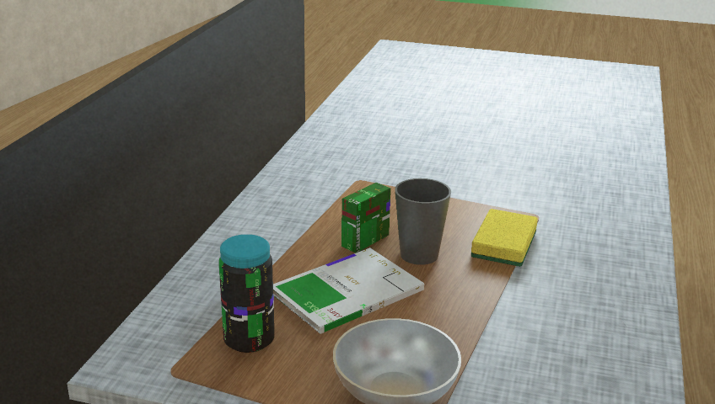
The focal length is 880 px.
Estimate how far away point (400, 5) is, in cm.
543.2
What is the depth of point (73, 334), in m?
1.401
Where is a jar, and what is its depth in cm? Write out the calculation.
Pixel: (246, 293)
Opposite edges: (244, 234), (249, 352)
Size in the image = sqrt((249 - 244)^2 + (352 - 234)^2) = 118 px
True size ≈ 14.2 cm
Distance = focal length * true size / size in the image = 880 * 14.2 / 118 = 105.9 cm
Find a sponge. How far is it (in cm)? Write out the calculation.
Pixel: (504, 237)
Opposite edges: (477, 231), (530, 242)
Size in the image = sqrt((530 - 477)^2 + (242 - 231)^2) = 54 px
True size ≈ 7.7 cm
Distance = focal length * true size / size in the image = 880 * 7.7 / 54 = 125.5 cm
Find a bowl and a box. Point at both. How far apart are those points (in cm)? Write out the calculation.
Bowl: pixel (396, 362), depth ≈ 103.3 cm
Box: pixel (365, 217), depth ≈ 126.0 cm
Offset in the image plane ≈ 17.0 cm
Depth offset = 126.0 - 103.3 = 22.7 cm
Distance = sqrt(offset in the image plane^2 + depth offset^2) = sqrt(17.0^2 + 22.7^2) = 28.4 cm
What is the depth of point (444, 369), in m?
1.001
